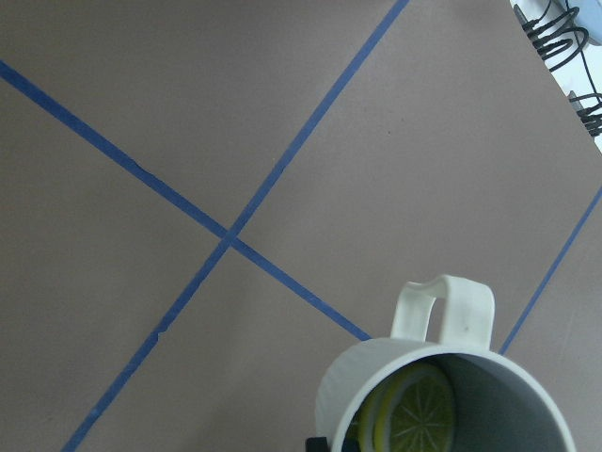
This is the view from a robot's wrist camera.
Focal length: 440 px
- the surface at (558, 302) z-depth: 23.9 inches
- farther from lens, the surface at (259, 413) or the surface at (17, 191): the surface at (259, 413)
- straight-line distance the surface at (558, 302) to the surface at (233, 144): 19.8 inches
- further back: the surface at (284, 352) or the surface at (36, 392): the surface at (284, 352)
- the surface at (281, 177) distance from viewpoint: 16.0 inches
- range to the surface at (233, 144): 15.1 inches
